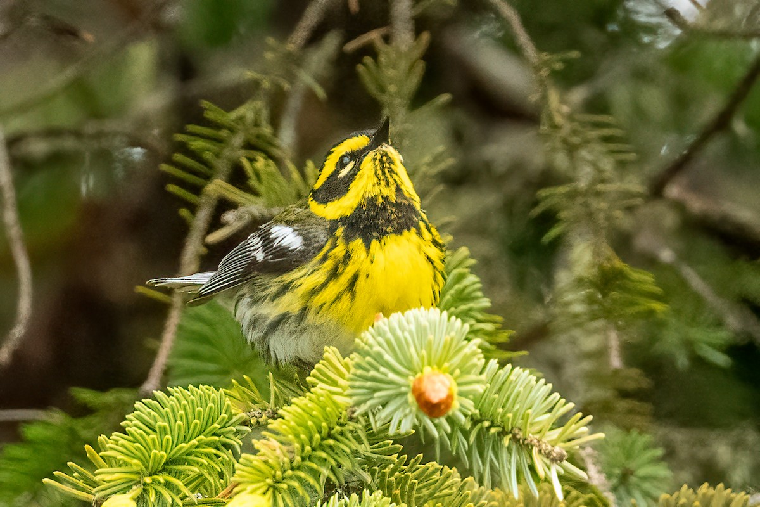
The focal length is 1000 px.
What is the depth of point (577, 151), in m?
0.301
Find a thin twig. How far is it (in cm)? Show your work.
Pixel: (190, 262)
Edges: (147, 393), (233, 136)
Apparent size = sqrt((233 - 147)**2 + (393 - 136)**2) = 271 px
Physical size ~ 7.6 cm
Depth = focal length * physical size / apparent size = 1000 * 7.6 / 271 = 28.0 cm
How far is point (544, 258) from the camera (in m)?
0.349
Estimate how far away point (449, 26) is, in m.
0.385
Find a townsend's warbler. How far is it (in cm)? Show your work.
Pixel: (330, 256)
Edges: (242, 325), (415, 193)
Apparent size = sqrt((415 - 242)**2 + (325 - 193)**2) = 218 px
Physical size ~ 6.0 cm
Depth = focal length * physical size / apparent size = 1000 * 6.0 / 218 = 27.5 cm
